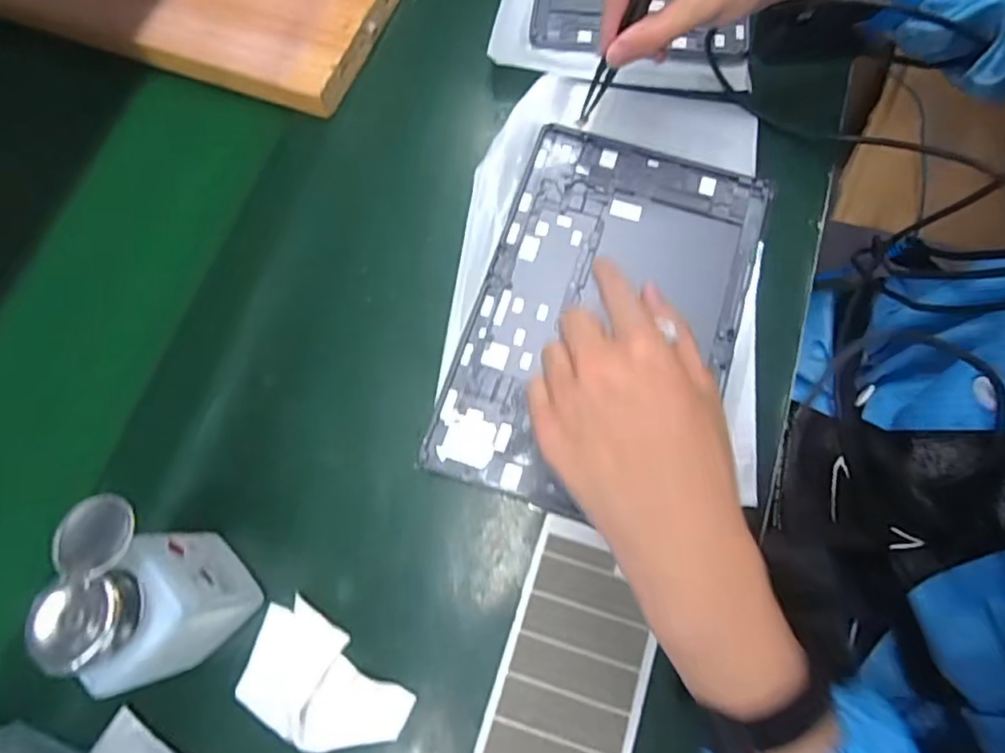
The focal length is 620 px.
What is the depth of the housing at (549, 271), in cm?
40.4
